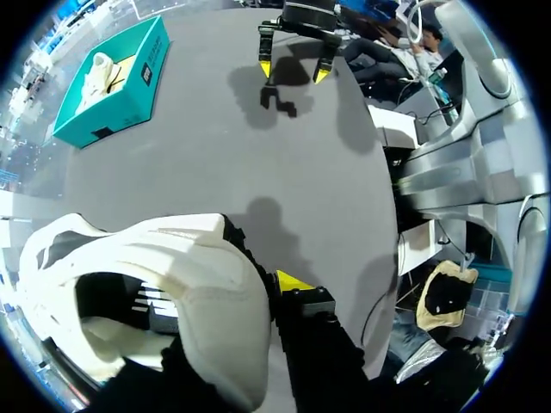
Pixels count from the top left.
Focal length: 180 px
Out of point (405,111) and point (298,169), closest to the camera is point (298,169).
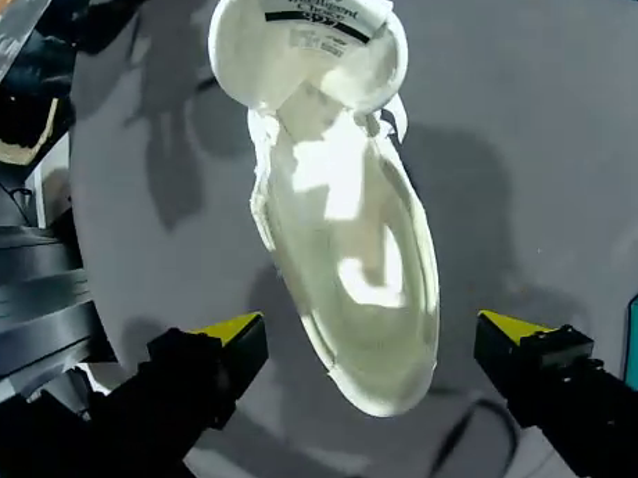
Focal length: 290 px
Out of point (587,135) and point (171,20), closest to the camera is point (587,135).
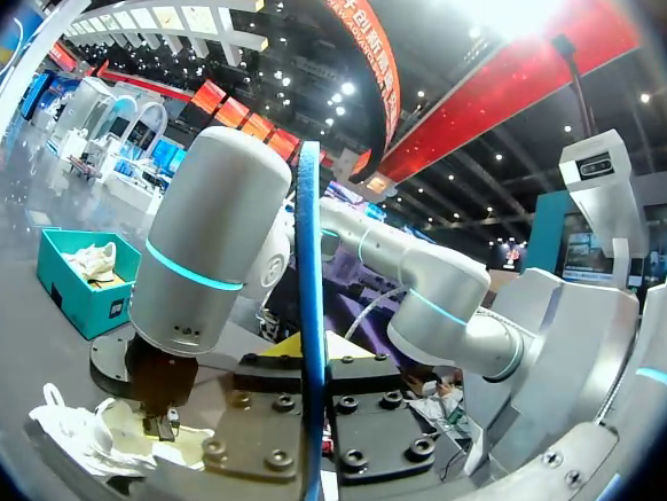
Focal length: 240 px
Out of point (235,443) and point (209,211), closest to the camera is point (235,443).
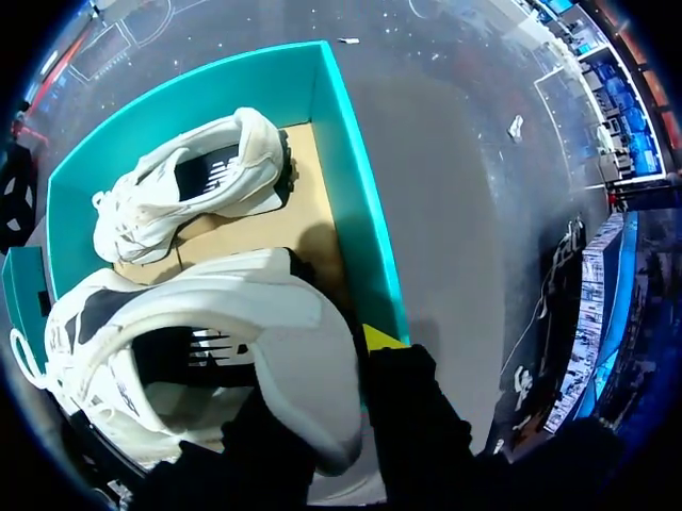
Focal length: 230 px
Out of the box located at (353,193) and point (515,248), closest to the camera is the box located at (353,193).
